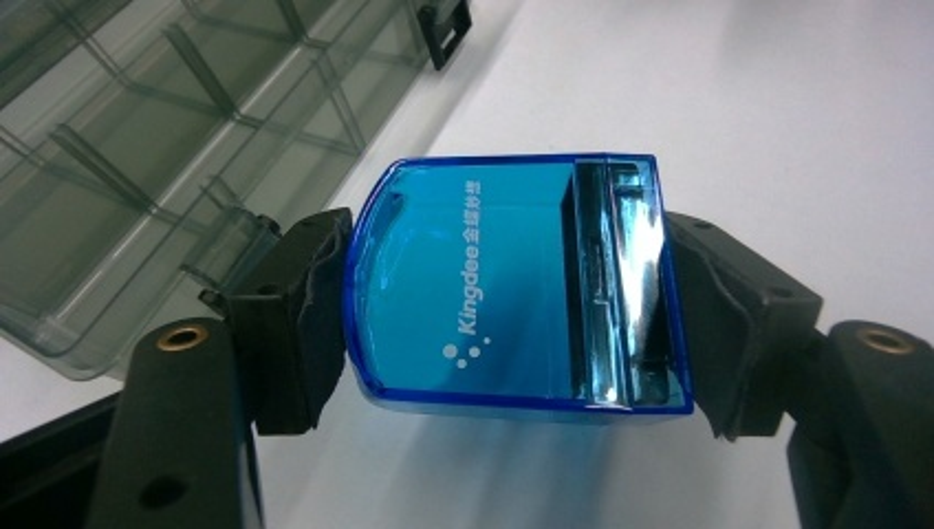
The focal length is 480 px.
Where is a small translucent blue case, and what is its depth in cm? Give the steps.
Position in the image: (514, 314)
Endpoints: (343, 292), (672, 283)
Size in pixels = √((672 - 343)² + (292 - 283)²) = 329 px
Real size ≈ 6.0 cm
Distance from the camera = focal length · real size / size in pixels = 480 · 6.0 / 329 = 8.8 cm
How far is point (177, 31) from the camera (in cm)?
15.9
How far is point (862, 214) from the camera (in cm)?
13.7
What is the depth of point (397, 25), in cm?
16.2
